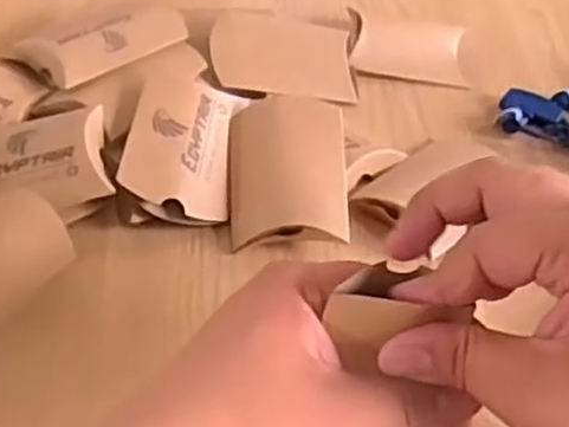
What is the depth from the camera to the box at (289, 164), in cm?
41.2
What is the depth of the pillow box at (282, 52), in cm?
47.5
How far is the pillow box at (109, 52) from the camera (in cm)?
45.1
